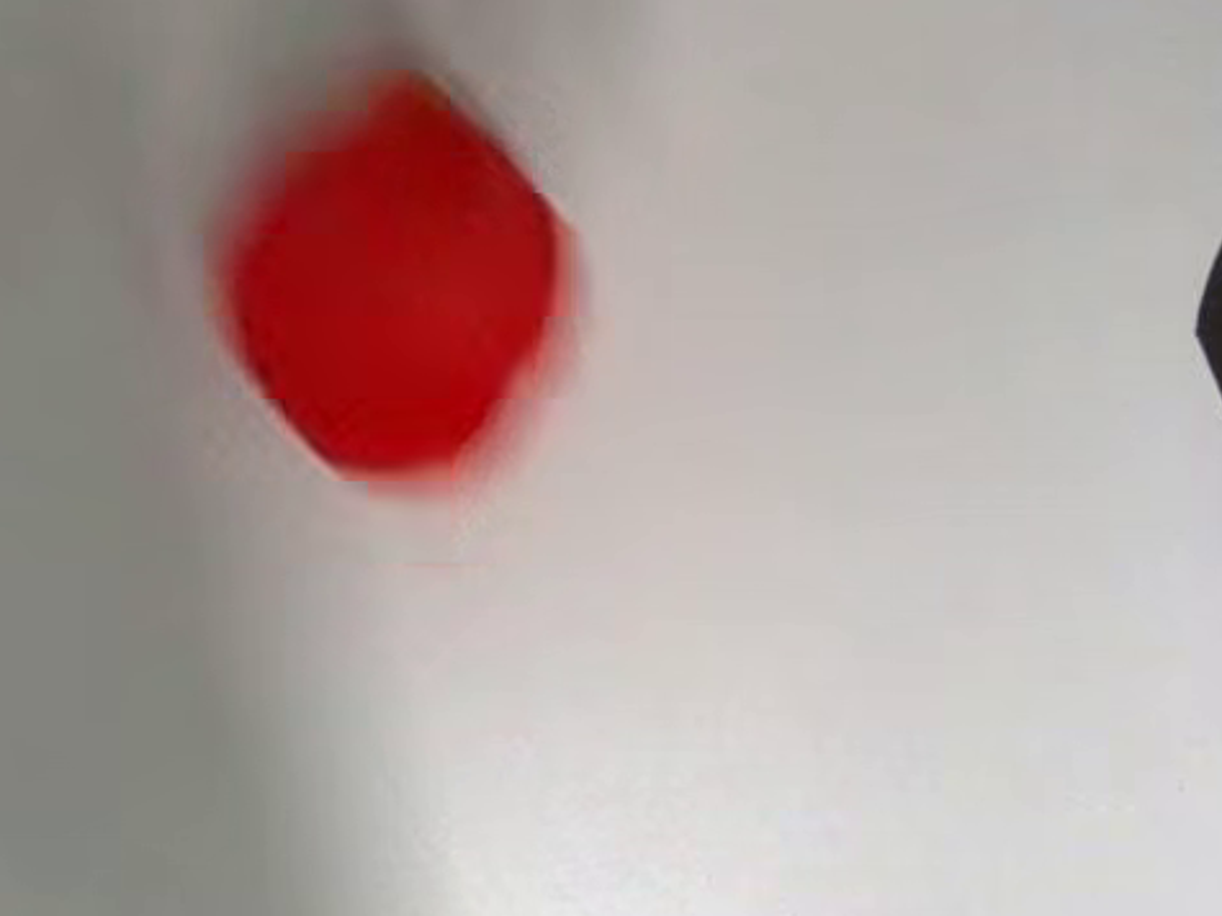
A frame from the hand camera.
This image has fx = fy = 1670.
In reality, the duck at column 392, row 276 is 4 cm wide.
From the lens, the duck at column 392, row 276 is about 19 cm away.
